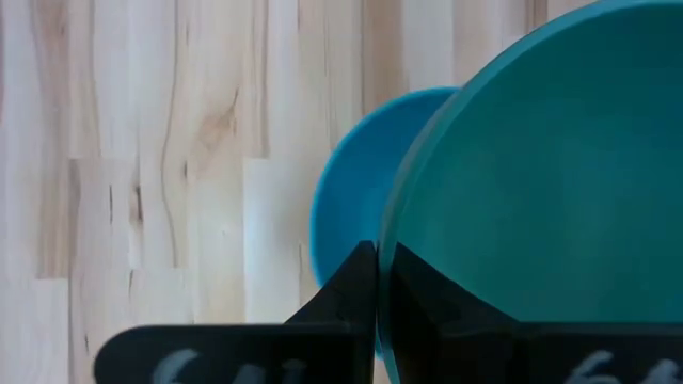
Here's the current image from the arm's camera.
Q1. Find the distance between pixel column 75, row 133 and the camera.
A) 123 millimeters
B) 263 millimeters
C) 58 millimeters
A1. B

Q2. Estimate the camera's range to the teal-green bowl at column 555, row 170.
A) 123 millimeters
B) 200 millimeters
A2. A

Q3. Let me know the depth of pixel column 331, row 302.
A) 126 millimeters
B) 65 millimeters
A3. B

